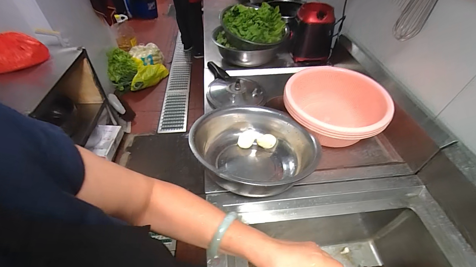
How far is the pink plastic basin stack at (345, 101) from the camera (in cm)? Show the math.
Opposite edges: (284, 105), (394, 105)
Actual size: about 39.8 cm
Size in pixels = 394 - 284 = 110 px
Focal length: about 220 px
Distance from the camera = focal length * actual size / size in pixels = 220 * 39.8 / 110 = 79.6 cm
